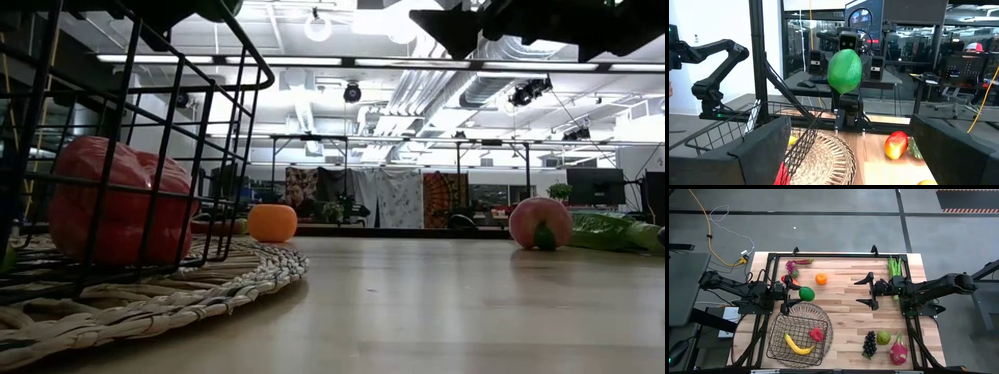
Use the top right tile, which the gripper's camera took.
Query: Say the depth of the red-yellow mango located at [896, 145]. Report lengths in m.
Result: 0.51 m
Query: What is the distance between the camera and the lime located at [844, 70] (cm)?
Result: 29 cm
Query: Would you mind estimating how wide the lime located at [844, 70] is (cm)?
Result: 6 cm
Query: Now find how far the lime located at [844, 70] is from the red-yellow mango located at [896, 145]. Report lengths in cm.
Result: 34 cm
